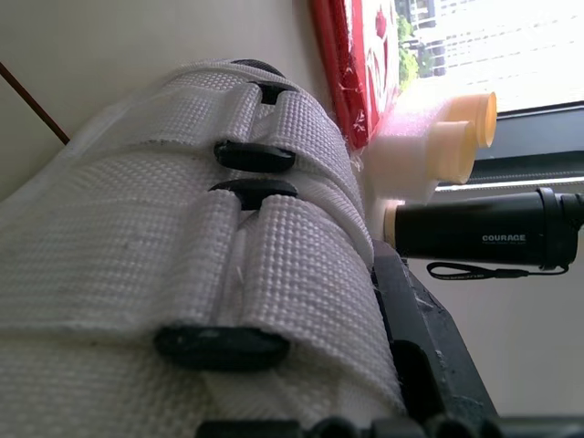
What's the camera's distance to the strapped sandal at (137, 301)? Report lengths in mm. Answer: 59 mm
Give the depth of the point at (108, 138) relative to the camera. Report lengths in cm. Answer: 7.4 cm
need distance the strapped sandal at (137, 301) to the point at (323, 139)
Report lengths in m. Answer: 0.047 m
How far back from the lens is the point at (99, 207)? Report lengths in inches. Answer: 2.5 in
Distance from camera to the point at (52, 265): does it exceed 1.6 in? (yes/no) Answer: Yes
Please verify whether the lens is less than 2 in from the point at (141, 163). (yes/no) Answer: No
